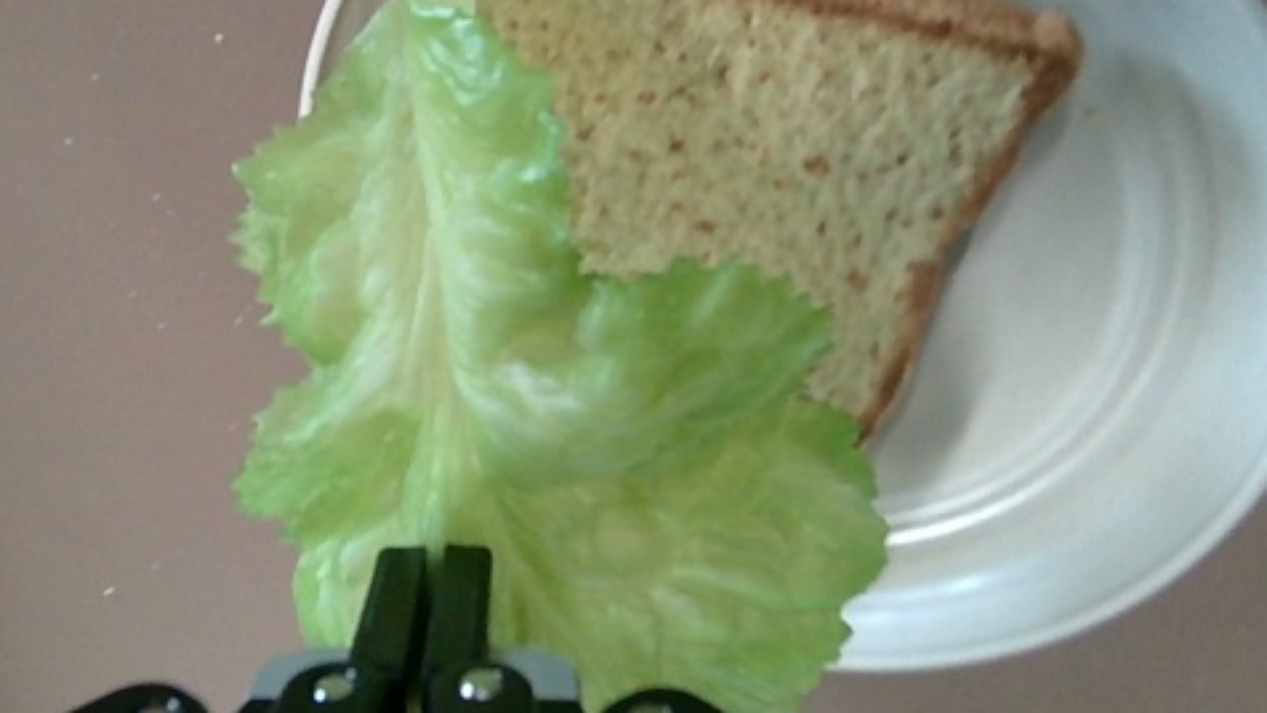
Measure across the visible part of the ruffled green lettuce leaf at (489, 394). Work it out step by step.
Physical size: about 12.8 cm
Edge pixels: (256, 147), (789, 712)
Size in pixels = sqrt((789 - 256)^2 + (712 - 147)^2) = 777 px
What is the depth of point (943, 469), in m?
0.215
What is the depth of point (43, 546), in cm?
43.2
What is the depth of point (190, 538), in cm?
37.8
